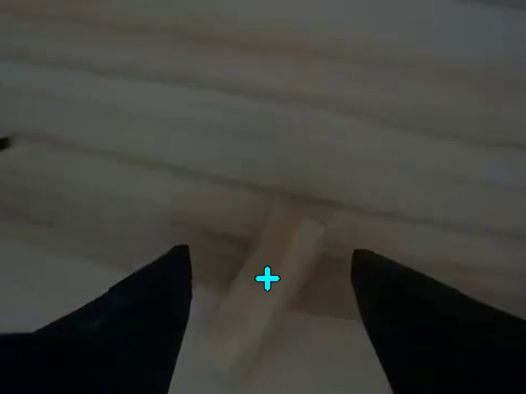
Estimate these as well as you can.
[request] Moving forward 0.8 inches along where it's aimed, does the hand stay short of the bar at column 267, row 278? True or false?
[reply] True
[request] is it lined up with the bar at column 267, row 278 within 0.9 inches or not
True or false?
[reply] False
